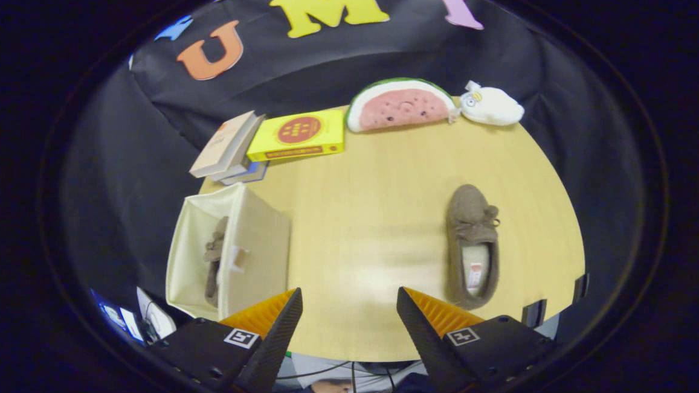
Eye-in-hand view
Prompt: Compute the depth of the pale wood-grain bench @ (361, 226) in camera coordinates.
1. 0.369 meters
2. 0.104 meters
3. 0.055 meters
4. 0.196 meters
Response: 1

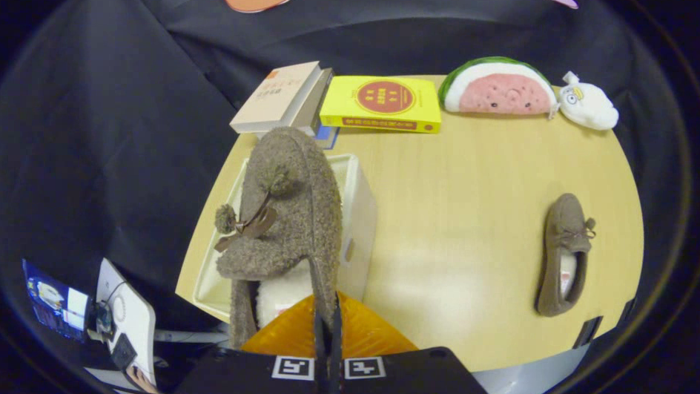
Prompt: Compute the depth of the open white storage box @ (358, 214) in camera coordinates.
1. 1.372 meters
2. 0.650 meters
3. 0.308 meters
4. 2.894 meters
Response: 3

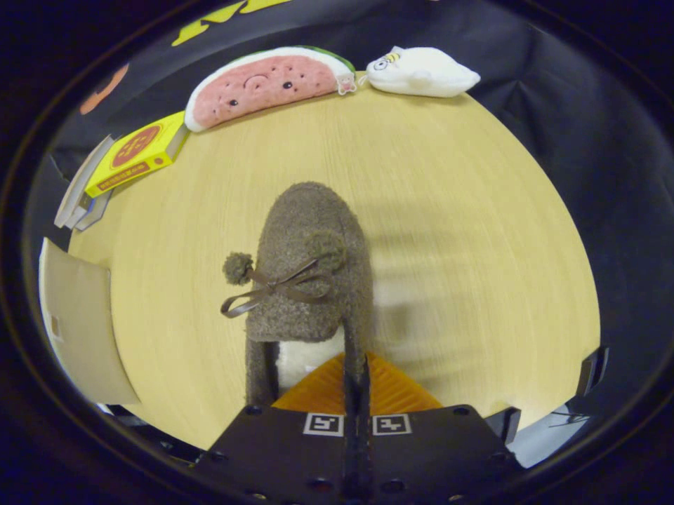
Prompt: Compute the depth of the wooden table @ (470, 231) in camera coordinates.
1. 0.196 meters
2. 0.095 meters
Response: 1

